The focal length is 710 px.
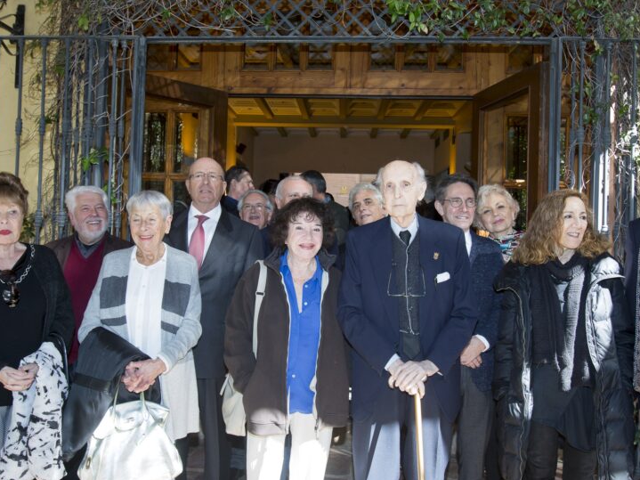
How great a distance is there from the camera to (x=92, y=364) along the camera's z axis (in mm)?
3045

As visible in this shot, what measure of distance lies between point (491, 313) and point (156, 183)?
3422 mm

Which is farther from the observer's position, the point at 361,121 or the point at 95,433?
the point at 361,121

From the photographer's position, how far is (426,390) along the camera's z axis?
3.01 meters

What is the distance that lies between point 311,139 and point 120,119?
29.2 ft

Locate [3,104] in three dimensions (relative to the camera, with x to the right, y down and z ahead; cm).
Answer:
(-258, -110, 581)

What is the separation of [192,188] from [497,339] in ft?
5.91

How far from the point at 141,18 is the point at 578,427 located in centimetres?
372

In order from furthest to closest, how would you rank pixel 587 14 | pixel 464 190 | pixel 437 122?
pixel 437 122, pixel 587 14, pixel 464 190

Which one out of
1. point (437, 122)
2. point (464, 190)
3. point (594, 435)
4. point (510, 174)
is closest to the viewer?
point (594, 435)

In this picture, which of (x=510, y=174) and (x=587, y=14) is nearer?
(x=587, y=14)

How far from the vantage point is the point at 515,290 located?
3056 mm

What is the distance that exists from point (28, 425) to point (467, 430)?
1941 mm

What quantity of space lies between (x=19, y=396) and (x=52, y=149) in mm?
2841

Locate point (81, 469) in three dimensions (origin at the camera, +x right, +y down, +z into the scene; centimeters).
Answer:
(-98, 95, 296)

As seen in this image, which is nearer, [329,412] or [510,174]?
[329,412]

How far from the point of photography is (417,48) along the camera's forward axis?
261 inches

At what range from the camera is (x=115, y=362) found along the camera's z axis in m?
3.00

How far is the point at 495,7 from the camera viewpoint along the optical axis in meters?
4.52

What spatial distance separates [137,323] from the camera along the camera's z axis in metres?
3.20

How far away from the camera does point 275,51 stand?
660 cm

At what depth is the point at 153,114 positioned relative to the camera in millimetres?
5797

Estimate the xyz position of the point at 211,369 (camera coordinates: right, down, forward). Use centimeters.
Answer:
(-55, 65, 362)
